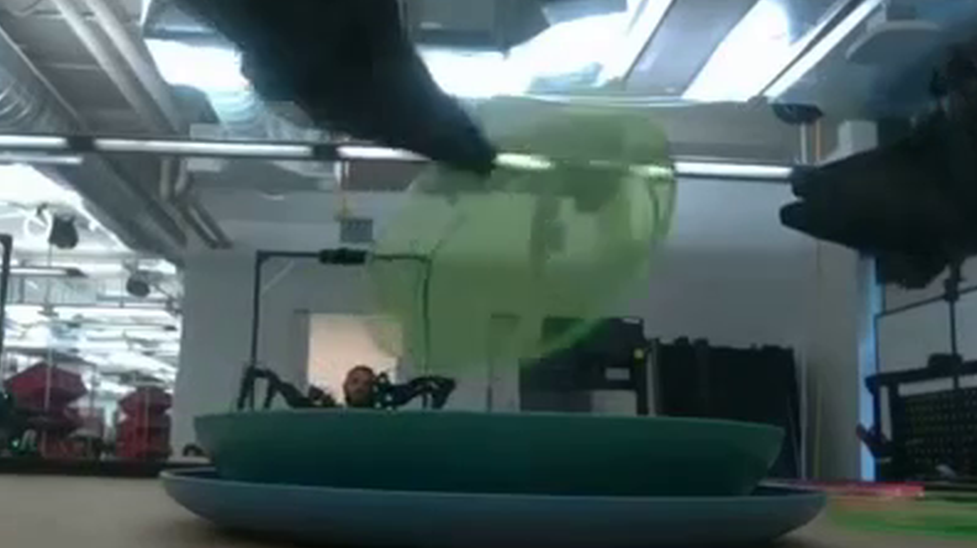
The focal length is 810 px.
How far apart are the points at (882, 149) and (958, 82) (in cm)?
8.0
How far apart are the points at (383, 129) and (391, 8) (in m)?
0.040
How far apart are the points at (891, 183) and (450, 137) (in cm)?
24.9
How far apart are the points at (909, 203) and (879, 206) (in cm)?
1.4
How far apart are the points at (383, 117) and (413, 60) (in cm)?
2.2
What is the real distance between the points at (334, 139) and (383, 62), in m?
0.103
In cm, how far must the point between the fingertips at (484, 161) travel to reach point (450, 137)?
1.7
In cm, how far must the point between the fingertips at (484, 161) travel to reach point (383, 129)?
4.0
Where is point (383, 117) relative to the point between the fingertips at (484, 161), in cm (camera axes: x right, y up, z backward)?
-3.7, 1.3, 1.3
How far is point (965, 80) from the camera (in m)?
0.429
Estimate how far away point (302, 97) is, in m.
0.282
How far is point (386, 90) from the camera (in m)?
0.290
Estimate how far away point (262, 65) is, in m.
0.319
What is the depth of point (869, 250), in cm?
45.4
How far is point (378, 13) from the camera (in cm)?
28.0
